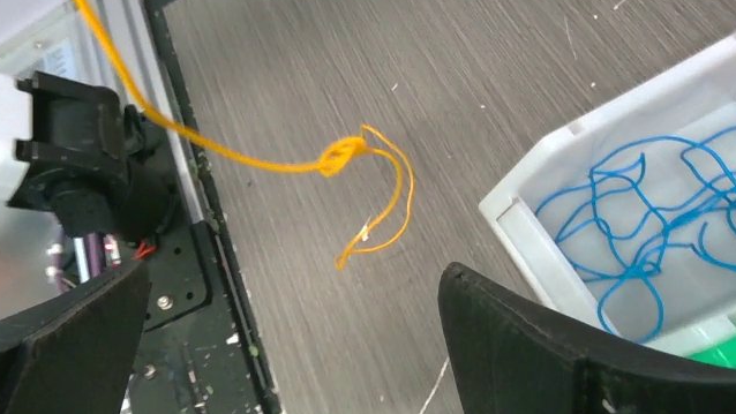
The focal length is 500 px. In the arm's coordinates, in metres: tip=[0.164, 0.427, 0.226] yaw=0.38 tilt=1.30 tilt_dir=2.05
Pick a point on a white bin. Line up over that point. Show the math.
White bin: at (728, 87)
Going straight down, the gripper lands at: (397, 355)
Offset right in the picture ≈ 0.204 m
Offset up in the picture ≈ 0.130 m
Picture right, in the arm's axes = (cos(yaw), sin(yaw)) = (cos(0.38), sin(0.38)) = (0.929, 0.371)
Picture up, in the arm's axes = (-sin(yaw), cos(yaw)) = (-0.371, 0.929)
Move = offset right × picture right + offset up × picture up = 0.204 × (0.929, 0.371) + 0.130 × (-0.371, 0.929) = (0.141, 0.196) m
Goal = tip + move = (0.164, 0.427) + (0.141, 0.196) = (0.305, 0.623) m
Length of the move = √(0.141² + 0.196²) = 0.241 m
Lined up before moving (within 0.02 m)? 0.241 ≥ 0.02, so no
